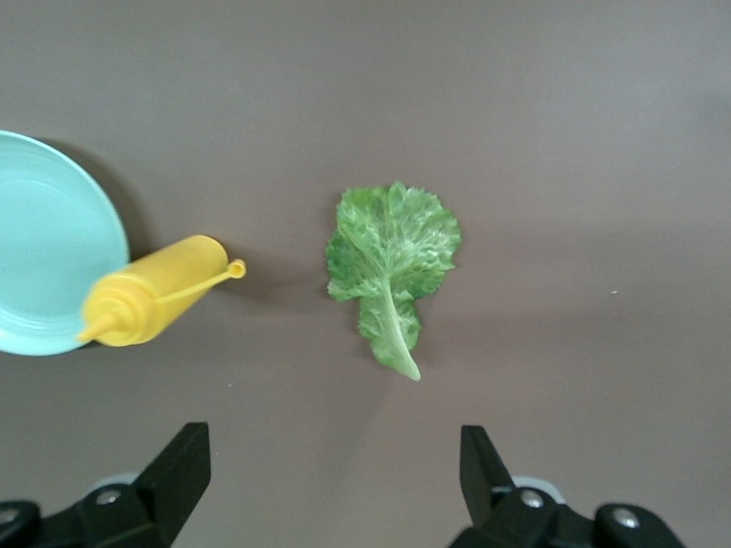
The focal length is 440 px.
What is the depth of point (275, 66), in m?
0.363
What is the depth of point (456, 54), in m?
0.359
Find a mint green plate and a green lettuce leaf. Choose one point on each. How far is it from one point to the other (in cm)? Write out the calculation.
Mint green plate: pixel (62, 231), depth ≈ 39.4 cm
Green lettuce leaf: pixel (394, 242), depth ≈ 38.5 cm
Offset in the image plane ≈ 29.8 cm
Depth offset = 39.4 - 38.5 = 0.9 cm
Total distance = √(offset in the image plane² + depth offset²) = √(29.8² + 0.9²) = 29.8 cm
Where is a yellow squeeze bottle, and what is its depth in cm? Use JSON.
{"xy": [135, 301], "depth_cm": 26.3}
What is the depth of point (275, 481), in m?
0.472
